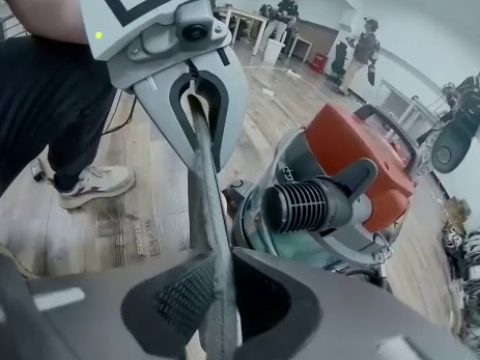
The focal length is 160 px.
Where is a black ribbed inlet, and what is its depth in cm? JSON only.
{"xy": [292, 206], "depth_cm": 13.1}
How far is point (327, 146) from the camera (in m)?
0.207
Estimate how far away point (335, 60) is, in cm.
322.4
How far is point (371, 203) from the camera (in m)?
0.162
